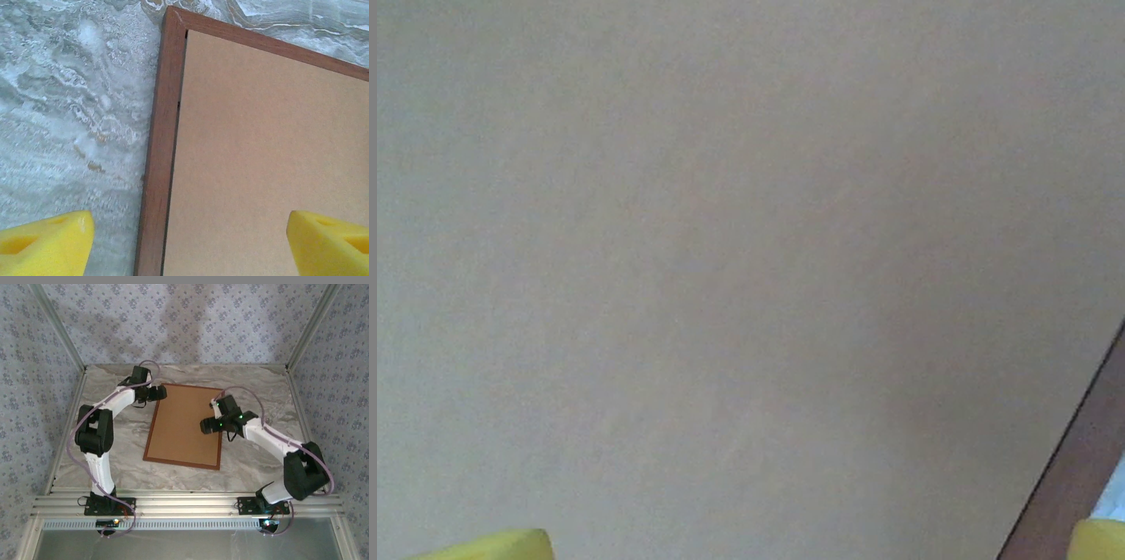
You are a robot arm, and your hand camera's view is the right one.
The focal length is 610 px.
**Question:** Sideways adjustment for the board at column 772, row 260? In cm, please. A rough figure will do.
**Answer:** 1 centimetre left to line up with the board at column 772, row 260.

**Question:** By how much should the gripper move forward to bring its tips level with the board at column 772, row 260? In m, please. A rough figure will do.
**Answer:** 0.12 metres in the pointing direction.

